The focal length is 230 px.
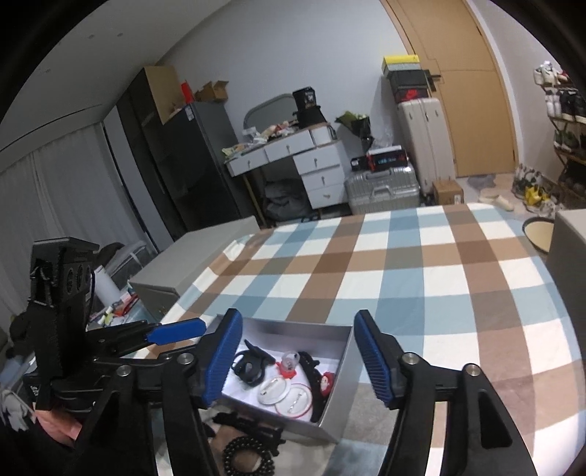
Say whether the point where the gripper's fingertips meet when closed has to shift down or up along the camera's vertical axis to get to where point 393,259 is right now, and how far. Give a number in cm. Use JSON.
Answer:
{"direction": "up", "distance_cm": 2.8}

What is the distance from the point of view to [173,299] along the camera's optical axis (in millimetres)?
480

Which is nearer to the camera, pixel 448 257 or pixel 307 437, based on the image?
pixel 307 437

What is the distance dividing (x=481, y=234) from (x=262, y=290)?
0.418m

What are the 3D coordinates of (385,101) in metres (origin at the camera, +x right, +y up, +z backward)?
(0.743, 1.314, -1.512)

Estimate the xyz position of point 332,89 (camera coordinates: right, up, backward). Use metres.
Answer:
(0.289, 1.457, -1.594)

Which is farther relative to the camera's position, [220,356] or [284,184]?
[284,184]

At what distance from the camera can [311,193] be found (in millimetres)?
1760

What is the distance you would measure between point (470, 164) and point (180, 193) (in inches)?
117.69

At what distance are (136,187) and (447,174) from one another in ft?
11.313

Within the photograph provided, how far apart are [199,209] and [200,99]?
1.223 m

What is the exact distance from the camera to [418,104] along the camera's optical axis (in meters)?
1.075

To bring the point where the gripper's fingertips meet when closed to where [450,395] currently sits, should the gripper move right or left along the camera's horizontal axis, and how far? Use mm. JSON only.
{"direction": "right", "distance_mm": 56}

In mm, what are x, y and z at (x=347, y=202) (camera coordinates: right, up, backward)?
(376, 405, -1710)

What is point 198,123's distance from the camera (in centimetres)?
163.0

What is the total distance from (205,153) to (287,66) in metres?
1.135

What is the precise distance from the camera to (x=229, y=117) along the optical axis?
2003 millimetres

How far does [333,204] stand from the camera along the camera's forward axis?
174.7 centimetres

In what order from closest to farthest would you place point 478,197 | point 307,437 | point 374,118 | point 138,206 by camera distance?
1. point 307,437
2. point 478,197
3. point 374,118
4. point 138,206

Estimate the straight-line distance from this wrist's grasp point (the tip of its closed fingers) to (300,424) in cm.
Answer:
8.8

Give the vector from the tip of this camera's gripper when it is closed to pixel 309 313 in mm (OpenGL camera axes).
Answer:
(13, -48, -188)

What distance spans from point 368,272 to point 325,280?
72 millimetres

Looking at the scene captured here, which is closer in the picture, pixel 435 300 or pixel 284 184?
pixel 435 300

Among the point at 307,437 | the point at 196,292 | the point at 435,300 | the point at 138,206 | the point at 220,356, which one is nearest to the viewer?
the point at 220,356

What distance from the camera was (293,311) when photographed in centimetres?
33.2

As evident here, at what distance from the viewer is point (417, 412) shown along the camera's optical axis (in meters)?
0.048

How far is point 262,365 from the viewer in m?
0.231
